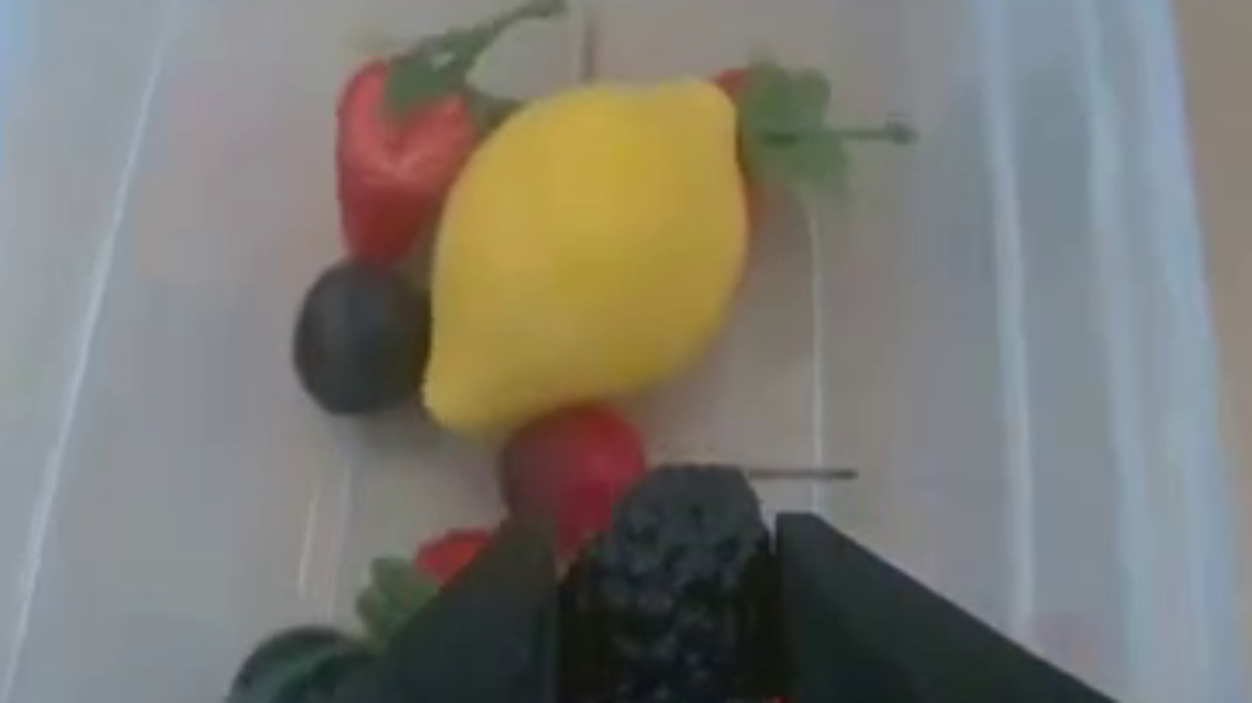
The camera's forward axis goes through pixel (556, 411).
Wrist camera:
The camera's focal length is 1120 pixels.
**Question:** What is the position of the dark blackberry expressed in the camera frame? Axes: x right, y down, z forward. Answer in inches.
**Answer:** (0.4, 0.7, 3.6)

**Question:** Along the camera axes (x right, y down, z forward), how far is the dark round berry from the camera in each direction? Give signed values in inches.
**Answer:** (-1.1, -0.4, 6.4)

**Question:** Could you estimate the x, y, z coordinates of the yellow lemon relative to the camera? I'd like them in inches, and the axes are x right, y down, z forward.
**Answer:** (0.2, -0.7, 5.5)

